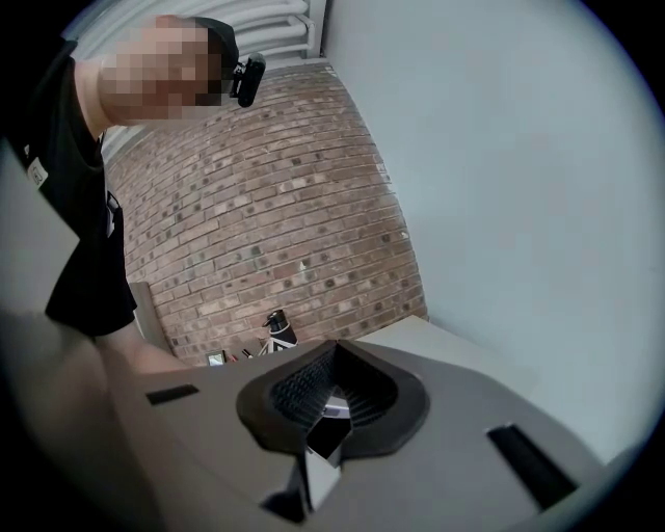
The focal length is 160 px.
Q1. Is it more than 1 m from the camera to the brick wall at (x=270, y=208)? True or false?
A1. False.

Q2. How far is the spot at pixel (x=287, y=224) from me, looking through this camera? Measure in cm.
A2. 64.6 cm.

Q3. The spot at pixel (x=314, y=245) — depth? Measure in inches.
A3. 26.2 in.

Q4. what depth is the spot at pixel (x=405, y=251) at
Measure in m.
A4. 0.732 m.

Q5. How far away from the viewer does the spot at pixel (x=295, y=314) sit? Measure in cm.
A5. 65.5 cm.

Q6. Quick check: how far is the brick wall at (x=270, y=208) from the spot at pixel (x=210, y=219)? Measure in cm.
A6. 29.3 cm.

